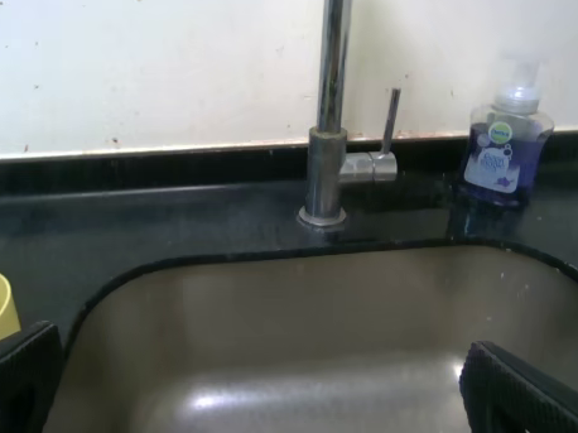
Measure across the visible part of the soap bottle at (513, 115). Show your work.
Physical size ~ 15.9 cm
Edges: (485, 201), (532, 61)
Size in the image = sqrt((532 - 485)**2 + (201 - 61)**2) = 148 px
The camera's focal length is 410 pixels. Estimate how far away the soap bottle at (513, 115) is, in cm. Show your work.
Distance = focal length * physical size / size in the image = 410 * 15.9 / 148 = 44.0 cm
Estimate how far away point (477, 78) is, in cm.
50.7
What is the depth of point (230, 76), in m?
0.462
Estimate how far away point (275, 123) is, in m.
0.496
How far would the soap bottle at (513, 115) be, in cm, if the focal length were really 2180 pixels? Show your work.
Distance = focal length * physical size / size in the image = 2180 * 15.9 / 148 = 234.2 cm
